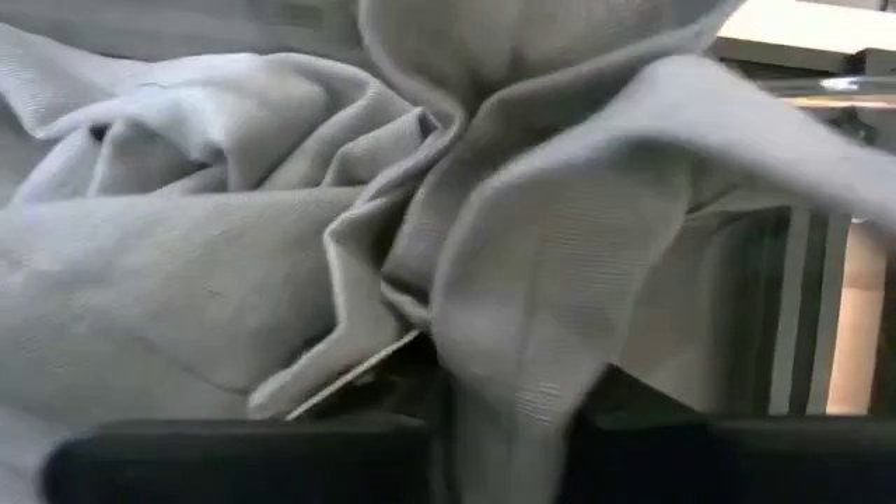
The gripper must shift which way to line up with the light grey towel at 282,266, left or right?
left
